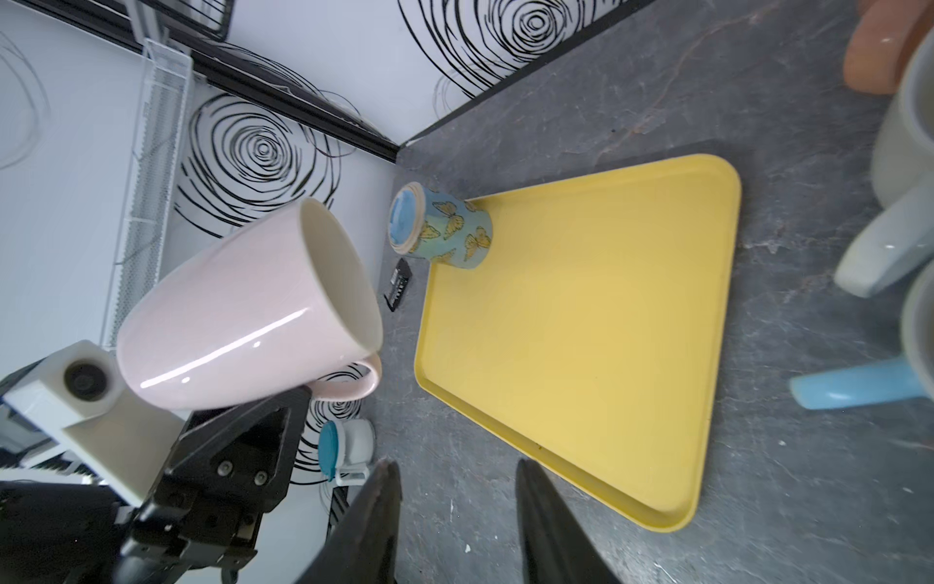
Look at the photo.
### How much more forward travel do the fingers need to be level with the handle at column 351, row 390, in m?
Something like 0.091 meters.

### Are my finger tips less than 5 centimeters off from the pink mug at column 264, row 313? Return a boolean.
False

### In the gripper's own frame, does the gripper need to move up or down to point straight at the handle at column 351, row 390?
Move the gripper down.

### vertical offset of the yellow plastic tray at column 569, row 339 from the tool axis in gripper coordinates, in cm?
You'd move 10.1 centimeters down.

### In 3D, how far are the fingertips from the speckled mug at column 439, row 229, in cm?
31.5 centimeters from the fingertips.

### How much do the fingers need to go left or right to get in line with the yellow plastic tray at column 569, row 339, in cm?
Looks like 11.6 centimeters right.

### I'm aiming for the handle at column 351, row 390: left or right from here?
Pretty sure it's left.

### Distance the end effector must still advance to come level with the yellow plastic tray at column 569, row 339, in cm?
About 20.8 centimeters along the axis.

